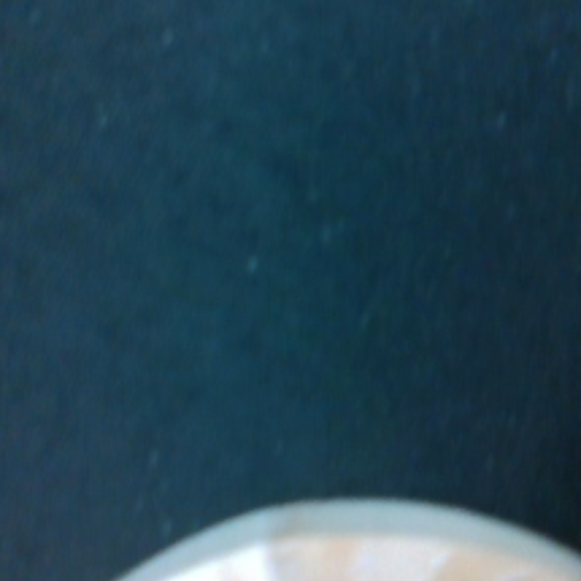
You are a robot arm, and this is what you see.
Taking depth into account, what's the distance between the point at x=458, y=58 and the point at x=209, y=158? Use cm.
=> 2.7 centimetres
20 centimetres — is the point at x=128, y=212 closer than that to the camera?
=> yes
Is the point at x=117, y=25 less than 3.5 centimetres from the camera?
=> no
Would you say the point at x=28, y=195 lies more than 3 centimetres from where the camera is?
=> yes
From this vantage point, how far off is the point at x=458, y=58? Use cm.
=> 6.9 centimetres
What's the depth of the point at x=209, y=158 in this frame? Use cm.
=> 7.1 centimetres
Is the separation between the point at x=166, y=49 and the camera under 9.3 centimetres?
=> yes
